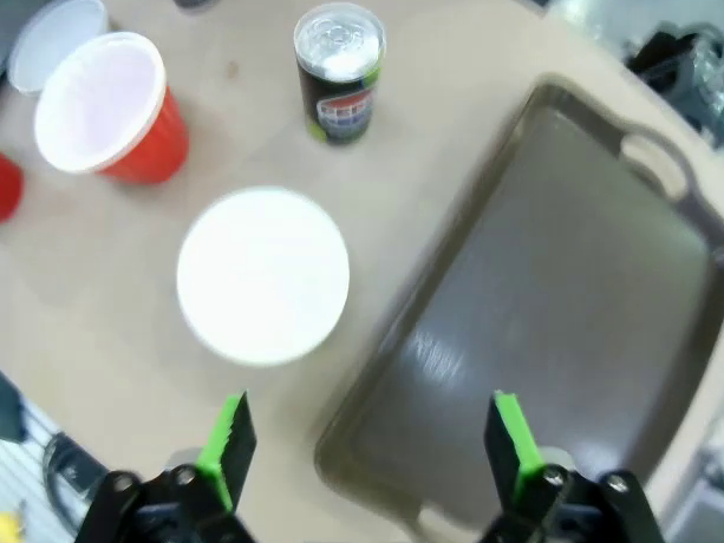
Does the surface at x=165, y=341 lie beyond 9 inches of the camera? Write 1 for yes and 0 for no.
1
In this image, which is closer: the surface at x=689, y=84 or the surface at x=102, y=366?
the surface at x=102, y=366
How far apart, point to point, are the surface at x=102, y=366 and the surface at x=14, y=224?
roughly 6.6 inches
